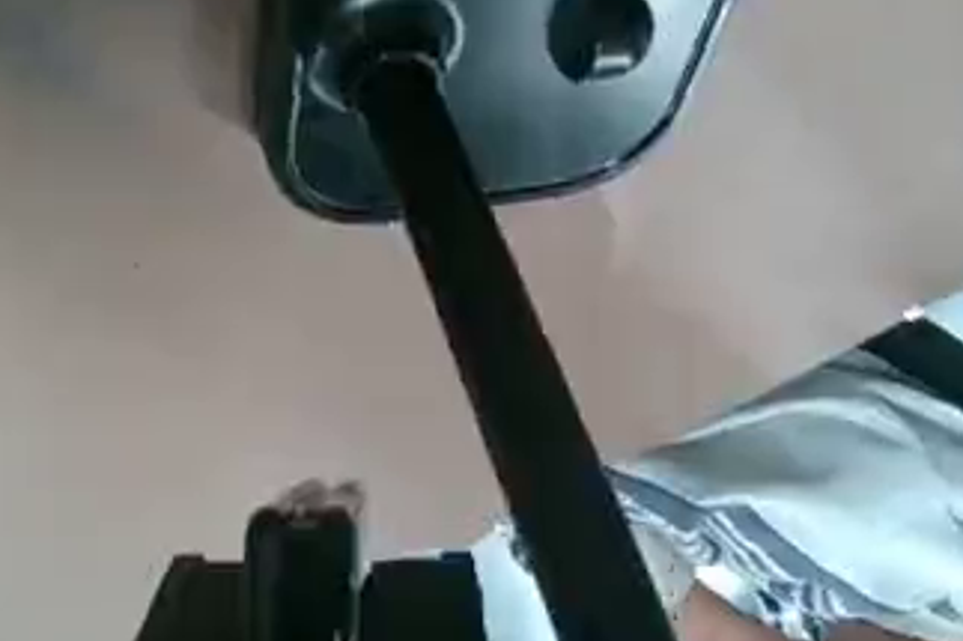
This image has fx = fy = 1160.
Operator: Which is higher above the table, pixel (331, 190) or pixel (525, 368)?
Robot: Pixel (525, 368).
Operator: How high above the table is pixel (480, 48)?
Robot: ~0.017 metres.
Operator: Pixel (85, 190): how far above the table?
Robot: ~0.000 metres.
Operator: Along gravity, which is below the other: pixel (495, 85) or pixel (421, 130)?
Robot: Pixel (495, 85).
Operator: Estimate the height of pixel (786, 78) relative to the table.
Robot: ~0.000 metres.
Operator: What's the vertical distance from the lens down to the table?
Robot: ~0.198 metres.
